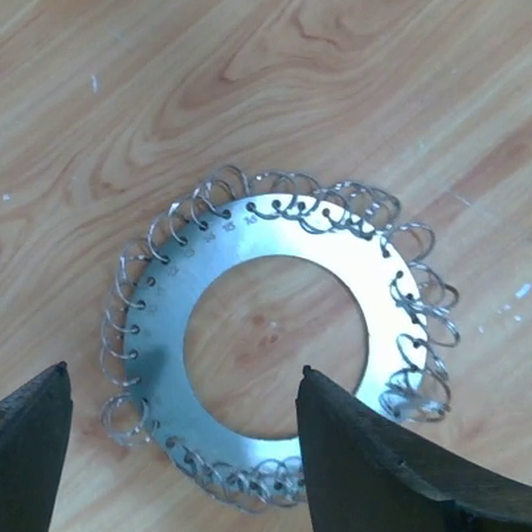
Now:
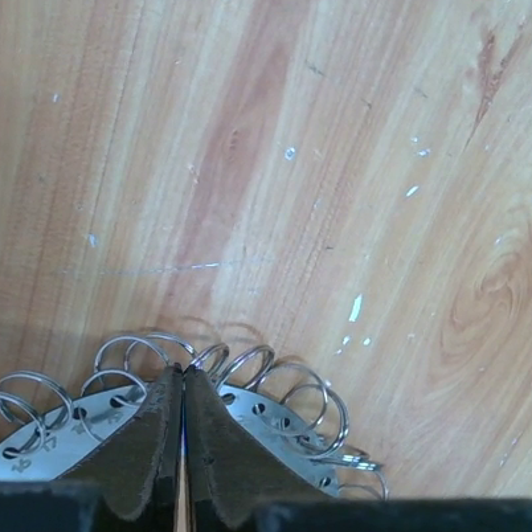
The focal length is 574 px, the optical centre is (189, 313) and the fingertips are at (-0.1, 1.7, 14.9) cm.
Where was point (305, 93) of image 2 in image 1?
out of view
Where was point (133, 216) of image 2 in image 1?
[448, 147]
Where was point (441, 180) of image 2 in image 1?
out of view
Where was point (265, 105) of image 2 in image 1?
out of view
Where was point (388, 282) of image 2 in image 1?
out of view
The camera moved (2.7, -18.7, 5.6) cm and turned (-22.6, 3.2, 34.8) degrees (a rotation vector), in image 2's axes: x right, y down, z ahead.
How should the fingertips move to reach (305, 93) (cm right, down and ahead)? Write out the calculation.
Match in image 1: out of view, so can't triangulate
Depth by eye ≈ 14.4 cm
Right of the camera = (x - centre x) * depth / focal length = (305 - 189) * 14.4 / 574 = 2.9 cm
Down from the camera = (y - centre y) * depth / focal length = (93 - 313) * 14.4 / 574 = -5.5 cm
Offset = (right, down, depth) - fingertips = (2.9, -5.5, 14.4) - (-0.1, 1.7, 14.9) = (3.0, -7.2, -0.5) cm
If I closed now, would that point be between the fingertips? no
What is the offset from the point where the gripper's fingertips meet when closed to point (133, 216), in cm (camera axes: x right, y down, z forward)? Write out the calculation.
Match in image 1: (448, 147)
Lens distortion: small
Without the rotation = (448, 147) rotated by (22.6, -3.2, -34.8) degrees = (224, -283)
Parallax in y = -283 - 216 = -499 px
Pixels from centre = -283 - 313 = -596 px
Depth = (focal length * move down - pixels from centre * move ahead) / parallax = (574 * (-18.7) - (-596) * 5.6) / (-499) = (-10733.8 - (-3337.6)) / (-499) = -7396.2 / (-499) = 14.8 cm
Right of the camera = (x - centre x) * depth / focal length = (133 - 189) * 14.8 / 574 = -1.4 cm
Down from the camera = (y - centre y) * depth / focal length = (216 - 313) * 14.8 / 574 = -2.5 cm
Offset = (right, down, depth) - fingertips = (-1.4, -2.5, 14.8) - (-0.1, 1.7, 14.9) = (-1.3, -4.2, -0.1) cm
If I closed now, would that point be between the fingertips? no
